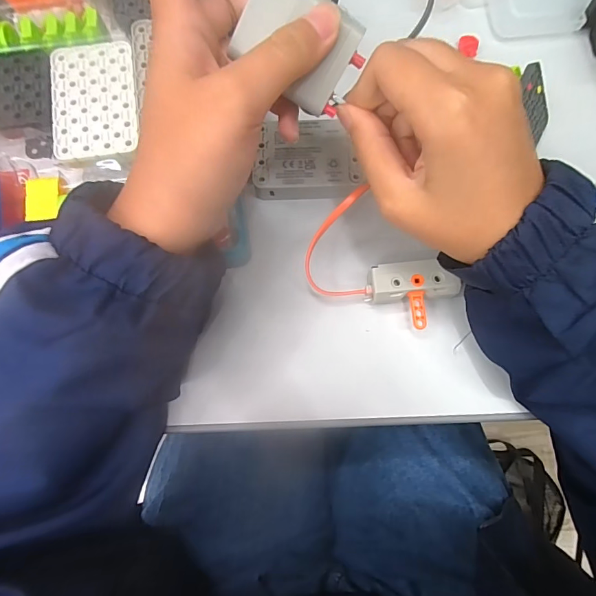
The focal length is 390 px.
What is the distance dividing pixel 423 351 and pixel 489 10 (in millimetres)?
274

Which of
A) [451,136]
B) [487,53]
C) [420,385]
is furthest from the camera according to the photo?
[487,53]

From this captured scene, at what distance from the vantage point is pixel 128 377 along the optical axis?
0.589ft

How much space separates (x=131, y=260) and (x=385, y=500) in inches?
12.68

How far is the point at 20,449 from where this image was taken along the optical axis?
18.5 cm

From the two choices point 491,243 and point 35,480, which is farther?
point 35,480

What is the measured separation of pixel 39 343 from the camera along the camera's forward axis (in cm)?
16.5

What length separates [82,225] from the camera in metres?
0.164

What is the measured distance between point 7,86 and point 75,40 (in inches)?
2.04

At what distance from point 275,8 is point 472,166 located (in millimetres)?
111

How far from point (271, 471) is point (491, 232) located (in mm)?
324

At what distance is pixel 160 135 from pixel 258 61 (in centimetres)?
4.9

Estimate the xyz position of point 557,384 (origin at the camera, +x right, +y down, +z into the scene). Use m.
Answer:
(0.137, 0.046, 0.196)

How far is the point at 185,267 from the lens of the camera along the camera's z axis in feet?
0.599

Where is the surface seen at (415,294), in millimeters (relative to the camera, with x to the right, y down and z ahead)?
(75, -2, 240)

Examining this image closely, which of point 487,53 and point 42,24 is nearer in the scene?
point 42,24

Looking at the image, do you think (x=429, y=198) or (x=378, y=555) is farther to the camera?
(x=378, y=555)

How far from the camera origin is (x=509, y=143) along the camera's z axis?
155mm

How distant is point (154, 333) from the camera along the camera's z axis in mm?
179

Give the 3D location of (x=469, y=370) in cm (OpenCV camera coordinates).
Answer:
(11.2, 4.7, 24.5)

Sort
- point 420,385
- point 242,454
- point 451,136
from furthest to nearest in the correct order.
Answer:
point 242,454
point 420,385
point 451,136

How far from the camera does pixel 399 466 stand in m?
0.365

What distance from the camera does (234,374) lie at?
250mm
